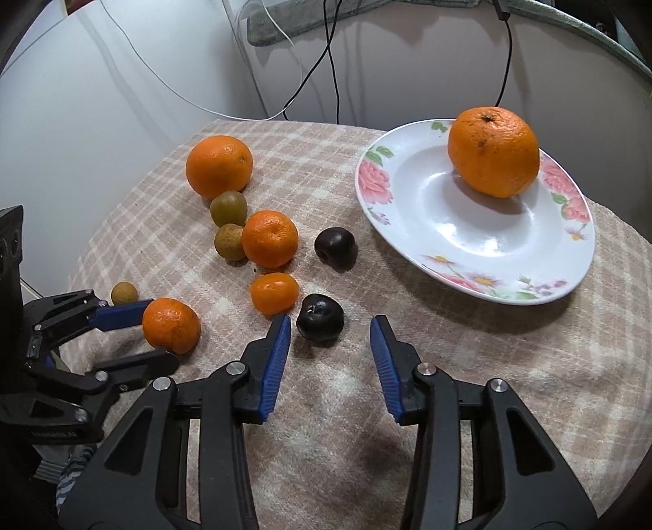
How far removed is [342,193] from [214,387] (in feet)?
0.55

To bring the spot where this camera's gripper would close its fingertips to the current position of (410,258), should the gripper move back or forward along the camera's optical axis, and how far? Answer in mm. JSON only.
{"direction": "back", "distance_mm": 20}

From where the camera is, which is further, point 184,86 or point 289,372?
point 184,86

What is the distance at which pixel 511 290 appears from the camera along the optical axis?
0.310 ft

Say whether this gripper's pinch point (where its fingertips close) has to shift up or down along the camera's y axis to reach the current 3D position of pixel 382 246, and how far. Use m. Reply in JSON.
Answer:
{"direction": "up", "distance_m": 0.044}

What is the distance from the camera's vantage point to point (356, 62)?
1.040 ft

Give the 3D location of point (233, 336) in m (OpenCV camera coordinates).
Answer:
(-0.057, 0.048, 0.141)

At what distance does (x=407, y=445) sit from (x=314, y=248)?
0.12m

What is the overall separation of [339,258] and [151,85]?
0.45 m

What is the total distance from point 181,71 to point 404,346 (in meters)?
0.53

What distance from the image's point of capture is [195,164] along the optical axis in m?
0.20

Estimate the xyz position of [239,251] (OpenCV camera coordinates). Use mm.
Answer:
(-61, -4, 167)

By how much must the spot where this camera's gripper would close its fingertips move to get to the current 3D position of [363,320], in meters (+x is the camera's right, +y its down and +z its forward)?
(0.019, -0.002, 0.005)

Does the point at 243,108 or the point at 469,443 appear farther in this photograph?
the point at 243,108

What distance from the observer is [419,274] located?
143 millimetres

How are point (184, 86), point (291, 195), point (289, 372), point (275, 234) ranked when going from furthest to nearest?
1. point (184, 86)
2. point (291, 195)
3. point (275, 234)
4. point (289, 372)

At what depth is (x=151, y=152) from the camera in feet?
1.10

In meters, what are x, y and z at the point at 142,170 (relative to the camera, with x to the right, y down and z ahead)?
(-0.326, -0.154, 0.335)

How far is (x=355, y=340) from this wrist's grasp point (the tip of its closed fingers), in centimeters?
1.6

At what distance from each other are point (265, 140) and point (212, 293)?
20.9 centimetres

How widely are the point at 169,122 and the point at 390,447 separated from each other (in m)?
0.52

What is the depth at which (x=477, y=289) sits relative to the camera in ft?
0.31

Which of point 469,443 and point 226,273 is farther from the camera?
point 226,273

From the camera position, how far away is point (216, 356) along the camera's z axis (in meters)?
0.13

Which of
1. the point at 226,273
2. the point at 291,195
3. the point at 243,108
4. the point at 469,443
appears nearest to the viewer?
the point at 469,443

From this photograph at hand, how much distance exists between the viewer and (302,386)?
0.12m

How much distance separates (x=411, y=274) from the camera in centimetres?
14.4
